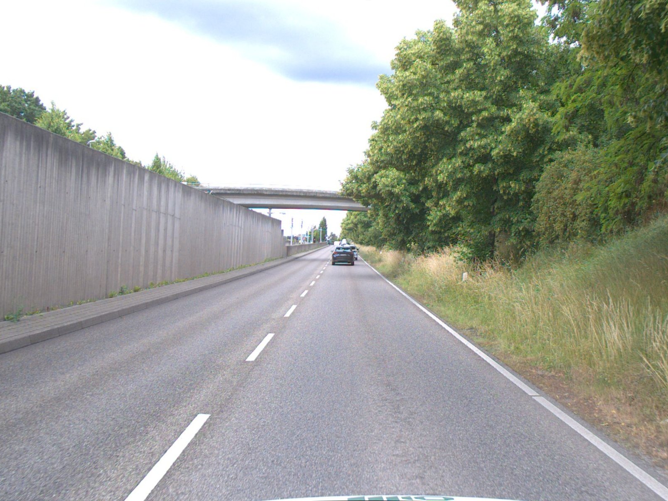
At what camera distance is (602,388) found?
7354mm

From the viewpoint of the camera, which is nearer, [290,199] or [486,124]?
[486,124]

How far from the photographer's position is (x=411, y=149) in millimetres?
20745

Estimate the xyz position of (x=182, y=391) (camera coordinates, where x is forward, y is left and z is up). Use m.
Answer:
(7.37, 1.63, -1.45)

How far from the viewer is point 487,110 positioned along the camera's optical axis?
19.4 meters

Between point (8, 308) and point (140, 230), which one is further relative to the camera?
point (140, 230)

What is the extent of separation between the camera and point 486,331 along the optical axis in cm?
1296

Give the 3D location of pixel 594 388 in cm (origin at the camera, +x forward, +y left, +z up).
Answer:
(740, -290, -147)

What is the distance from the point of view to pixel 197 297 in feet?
65.8

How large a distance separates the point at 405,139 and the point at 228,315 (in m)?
8.46

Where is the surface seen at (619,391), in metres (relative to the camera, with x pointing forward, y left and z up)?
(7.22, -3.11, -1.47)

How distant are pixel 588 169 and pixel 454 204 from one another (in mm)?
4471

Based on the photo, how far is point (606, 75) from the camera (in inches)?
404

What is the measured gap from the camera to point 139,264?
1919 centimetres

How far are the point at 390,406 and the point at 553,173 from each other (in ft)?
39.6

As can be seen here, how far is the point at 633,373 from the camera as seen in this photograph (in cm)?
736

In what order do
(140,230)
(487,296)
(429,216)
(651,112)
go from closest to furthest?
(651,112) < (487,296) < (140,230) < (429,216)

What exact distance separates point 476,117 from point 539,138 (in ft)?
6.47

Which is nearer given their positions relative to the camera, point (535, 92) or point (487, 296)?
point (487, 296)

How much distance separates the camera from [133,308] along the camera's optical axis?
15.3 meters

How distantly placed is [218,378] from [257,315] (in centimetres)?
750

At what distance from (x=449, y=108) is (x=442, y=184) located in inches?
106

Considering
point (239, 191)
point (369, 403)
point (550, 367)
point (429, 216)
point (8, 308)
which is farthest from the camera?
point (239, 191)
